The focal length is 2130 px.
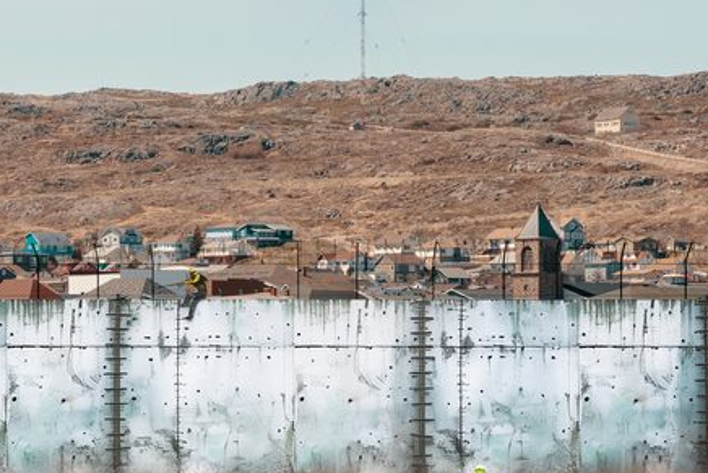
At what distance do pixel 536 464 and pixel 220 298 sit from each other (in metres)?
11.3

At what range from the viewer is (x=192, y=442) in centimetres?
6741

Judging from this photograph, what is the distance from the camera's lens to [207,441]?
67.4 meters

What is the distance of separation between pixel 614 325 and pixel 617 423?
307 centimetres

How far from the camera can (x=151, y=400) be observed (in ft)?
222

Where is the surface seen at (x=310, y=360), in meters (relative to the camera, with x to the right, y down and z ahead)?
(-1.36, 3.91, 67.29)

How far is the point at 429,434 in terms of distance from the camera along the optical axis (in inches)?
2627

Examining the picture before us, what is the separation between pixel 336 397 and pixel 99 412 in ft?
24.9

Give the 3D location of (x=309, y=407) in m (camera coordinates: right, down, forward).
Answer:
(-1.41, 5.39, 67.13)

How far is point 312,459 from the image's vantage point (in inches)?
2639

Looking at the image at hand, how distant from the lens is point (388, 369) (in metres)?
66.9

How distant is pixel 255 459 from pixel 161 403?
3487 mm

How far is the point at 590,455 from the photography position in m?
66.6

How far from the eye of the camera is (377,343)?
6712 cm

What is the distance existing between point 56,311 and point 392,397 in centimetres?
1120

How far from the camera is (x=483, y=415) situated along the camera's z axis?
66.7 metres

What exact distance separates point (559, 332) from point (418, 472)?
6.27m

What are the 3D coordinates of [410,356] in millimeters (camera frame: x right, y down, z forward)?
(1764, 3786, 66923)
